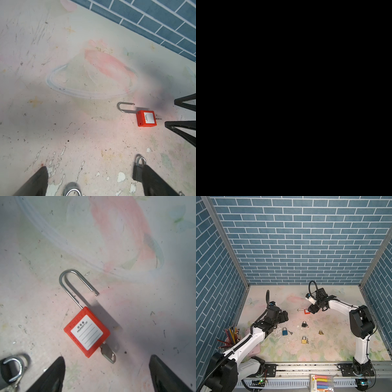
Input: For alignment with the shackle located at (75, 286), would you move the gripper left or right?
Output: left
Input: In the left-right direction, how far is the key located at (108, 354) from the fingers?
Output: right 0.5 cm
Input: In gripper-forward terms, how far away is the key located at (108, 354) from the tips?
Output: 4.1 cm
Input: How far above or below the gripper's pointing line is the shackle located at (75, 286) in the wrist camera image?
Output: up 3.0 cm
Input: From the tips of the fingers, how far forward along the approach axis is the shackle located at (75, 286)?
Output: 9.2 cm
